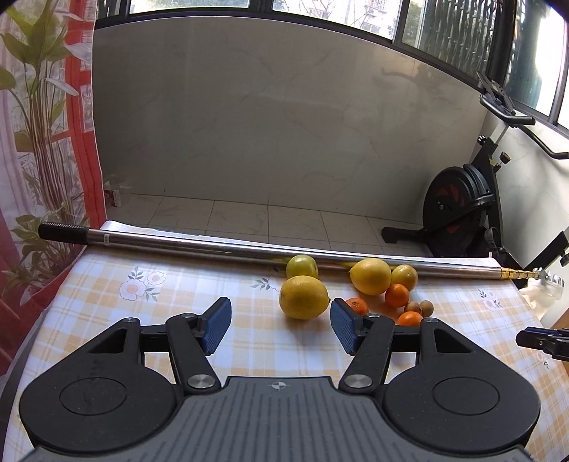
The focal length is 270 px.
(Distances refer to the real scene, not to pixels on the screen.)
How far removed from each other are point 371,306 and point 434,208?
1.17 metres

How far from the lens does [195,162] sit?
1.30 meters

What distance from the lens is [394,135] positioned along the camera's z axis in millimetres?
1240

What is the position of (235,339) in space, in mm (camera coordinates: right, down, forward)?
(-51, 117, 297)

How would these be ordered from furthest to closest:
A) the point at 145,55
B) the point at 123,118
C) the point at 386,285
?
the point at 123,118 → the point at 145,55 → the point at 386,285

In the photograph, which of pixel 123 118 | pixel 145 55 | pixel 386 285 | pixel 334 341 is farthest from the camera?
pixel 123 118

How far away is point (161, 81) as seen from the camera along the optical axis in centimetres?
101.8

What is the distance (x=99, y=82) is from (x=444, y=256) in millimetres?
1999

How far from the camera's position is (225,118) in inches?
46.09

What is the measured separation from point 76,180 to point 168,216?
68.8cm

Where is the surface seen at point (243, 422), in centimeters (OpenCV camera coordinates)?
(-0.8, 3.9, 4.6)

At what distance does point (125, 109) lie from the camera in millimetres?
1071

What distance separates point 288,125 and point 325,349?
1137 mm

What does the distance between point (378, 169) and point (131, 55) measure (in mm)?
1435

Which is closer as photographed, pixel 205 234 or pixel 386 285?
pixel 386 285

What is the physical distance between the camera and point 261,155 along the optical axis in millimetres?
1301

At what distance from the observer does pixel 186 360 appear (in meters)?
0.07

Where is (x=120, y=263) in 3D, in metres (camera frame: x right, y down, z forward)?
(-0.240, 0.036, 0.350)

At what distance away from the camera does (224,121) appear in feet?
3.86

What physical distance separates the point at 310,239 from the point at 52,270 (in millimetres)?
1112

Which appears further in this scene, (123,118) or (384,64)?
(123,118)

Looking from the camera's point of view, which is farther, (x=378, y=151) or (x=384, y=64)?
(x=378, y=151)

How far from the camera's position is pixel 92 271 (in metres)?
0.33
